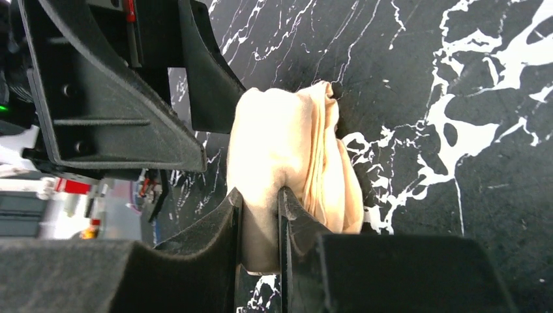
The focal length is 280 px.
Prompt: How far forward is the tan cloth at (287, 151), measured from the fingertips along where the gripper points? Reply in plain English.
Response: About 0.7cm.

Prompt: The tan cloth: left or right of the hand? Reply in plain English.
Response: Right for the tan cloth.

